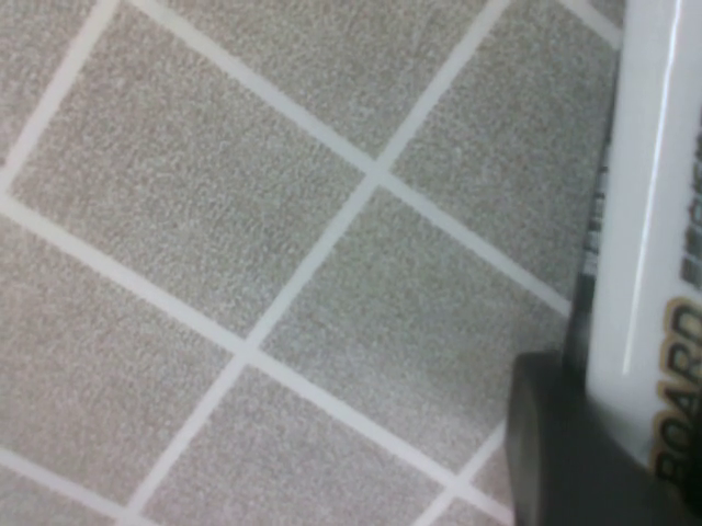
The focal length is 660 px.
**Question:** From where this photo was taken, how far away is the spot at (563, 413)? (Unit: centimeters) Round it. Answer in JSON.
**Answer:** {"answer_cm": 9}

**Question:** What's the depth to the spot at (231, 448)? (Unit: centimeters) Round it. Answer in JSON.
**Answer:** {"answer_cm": 13}

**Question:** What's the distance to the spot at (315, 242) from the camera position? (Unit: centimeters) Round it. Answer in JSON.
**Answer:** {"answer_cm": 12}

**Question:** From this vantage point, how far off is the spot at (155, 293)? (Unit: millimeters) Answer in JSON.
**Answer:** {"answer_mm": 117}

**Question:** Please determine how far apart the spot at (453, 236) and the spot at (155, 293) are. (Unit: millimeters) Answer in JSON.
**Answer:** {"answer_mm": 54}

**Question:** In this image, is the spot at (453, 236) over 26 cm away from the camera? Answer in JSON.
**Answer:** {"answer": false}

